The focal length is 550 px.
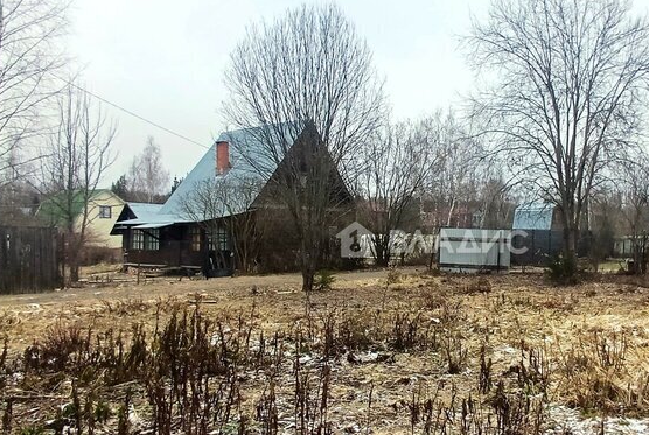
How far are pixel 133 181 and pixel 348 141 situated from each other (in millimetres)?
60717

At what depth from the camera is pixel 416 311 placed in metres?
8.22

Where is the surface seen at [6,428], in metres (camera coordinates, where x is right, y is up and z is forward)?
(-1.96, -1.36, 3.77)

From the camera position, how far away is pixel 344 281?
17.3 m

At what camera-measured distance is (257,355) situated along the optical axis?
548cm

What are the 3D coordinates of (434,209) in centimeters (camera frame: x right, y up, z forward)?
(683, 48, 3316)

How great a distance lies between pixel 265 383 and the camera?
4810mm

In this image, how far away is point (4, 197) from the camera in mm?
24258

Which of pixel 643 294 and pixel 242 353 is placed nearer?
pixel 242 353

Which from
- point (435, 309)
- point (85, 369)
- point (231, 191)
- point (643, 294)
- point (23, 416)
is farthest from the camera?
point (231, 191)

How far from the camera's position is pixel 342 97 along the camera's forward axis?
41.2 ft

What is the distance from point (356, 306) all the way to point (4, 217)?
29432 millimetres

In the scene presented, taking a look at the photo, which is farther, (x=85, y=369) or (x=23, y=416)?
(x=85, y=369)

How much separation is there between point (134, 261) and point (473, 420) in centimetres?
2867

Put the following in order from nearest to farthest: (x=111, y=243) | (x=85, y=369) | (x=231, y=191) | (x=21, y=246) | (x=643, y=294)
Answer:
(x=85, y=369)
(x=643, y=294)
(x=21, y=246)
(x=231, y=191)
(x=111, y=243)

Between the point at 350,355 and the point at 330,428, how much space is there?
7.38ft

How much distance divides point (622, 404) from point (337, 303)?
6851mm

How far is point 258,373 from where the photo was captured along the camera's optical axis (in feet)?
16.8

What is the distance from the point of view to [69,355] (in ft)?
18.9

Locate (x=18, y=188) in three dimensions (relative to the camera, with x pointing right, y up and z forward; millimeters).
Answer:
(-10888, 861, 22910)

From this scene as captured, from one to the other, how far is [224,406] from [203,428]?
0.84m

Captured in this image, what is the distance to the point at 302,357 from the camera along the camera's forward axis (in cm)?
580
